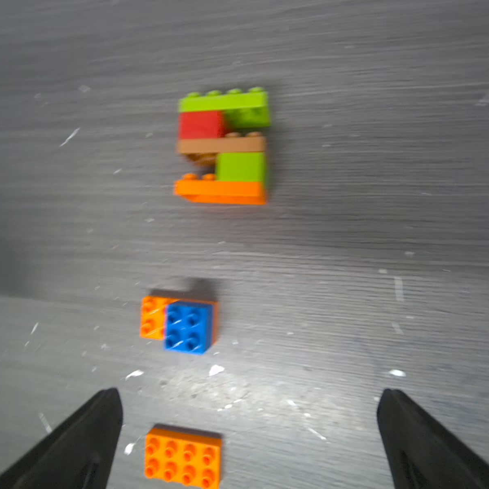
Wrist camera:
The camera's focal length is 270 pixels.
If the photo is trimmed a little at a time from the bottom, which of the blue brick at [189, 316] or the orange oblong brick at [181, 455] gets cut off first?
the orange oblong brick
If I crop the image to keep only what lies left of the gripper, will the blue brick at [189, 316] still be in the crop?
yes
